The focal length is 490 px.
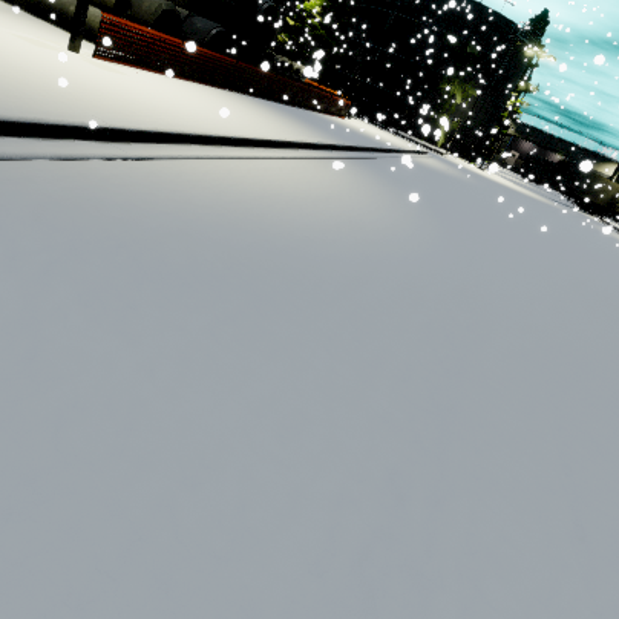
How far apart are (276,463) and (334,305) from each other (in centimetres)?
218

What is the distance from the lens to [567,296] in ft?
30.0

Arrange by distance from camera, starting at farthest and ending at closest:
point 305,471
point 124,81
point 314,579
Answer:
point 124,81, point 305,471, point 314,579

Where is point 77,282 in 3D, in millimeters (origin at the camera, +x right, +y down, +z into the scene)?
(-1528, -186, 3202)

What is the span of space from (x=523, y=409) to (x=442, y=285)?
2573 millimetres

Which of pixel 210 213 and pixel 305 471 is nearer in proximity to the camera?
pixel 305 471

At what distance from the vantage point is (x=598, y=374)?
19.0 ft

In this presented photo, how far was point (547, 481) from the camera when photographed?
3382 mm

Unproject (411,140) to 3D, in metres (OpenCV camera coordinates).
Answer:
(8.47, -14.22, 40.04)

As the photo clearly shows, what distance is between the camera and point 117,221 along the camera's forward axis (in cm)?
425

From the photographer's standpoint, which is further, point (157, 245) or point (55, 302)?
point (157, 245)

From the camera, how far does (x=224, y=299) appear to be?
149 inches

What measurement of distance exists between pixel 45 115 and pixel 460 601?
564 cm

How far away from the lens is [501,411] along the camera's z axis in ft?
13.1

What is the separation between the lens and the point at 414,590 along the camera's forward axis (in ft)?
7.26

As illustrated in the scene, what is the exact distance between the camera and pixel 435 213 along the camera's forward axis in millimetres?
11697

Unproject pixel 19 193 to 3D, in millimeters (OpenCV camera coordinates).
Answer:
(-2392, -963, 3952)

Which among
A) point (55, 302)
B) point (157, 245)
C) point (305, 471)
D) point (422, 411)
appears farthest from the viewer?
point (157, 245)

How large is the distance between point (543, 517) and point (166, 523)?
224 centimetres

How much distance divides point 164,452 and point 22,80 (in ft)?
20.5

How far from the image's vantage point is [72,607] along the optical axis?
1.63 metres

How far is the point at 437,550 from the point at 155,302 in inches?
89.2

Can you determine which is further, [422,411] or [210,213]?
[210,213]
